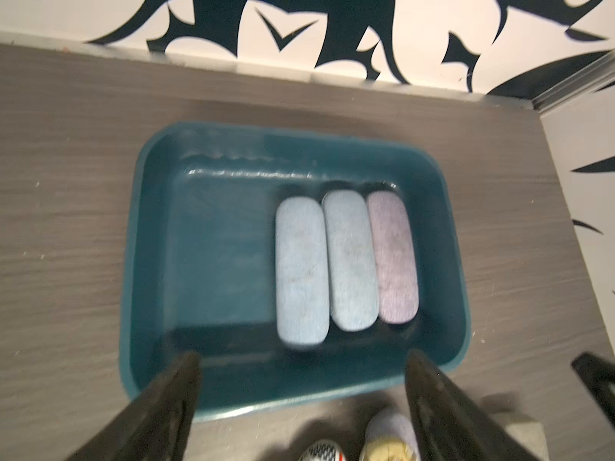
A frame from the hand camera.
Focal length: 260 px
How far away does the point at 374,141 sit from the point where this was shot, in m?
About 0.314 metres.
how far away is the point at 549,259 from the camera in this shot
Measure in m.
About 0.483 metres.
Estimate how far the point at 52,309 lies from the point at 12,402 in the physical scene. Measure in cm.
About 7.5 centimetres.
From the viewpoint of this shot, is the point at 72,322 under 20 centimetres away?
Nope.
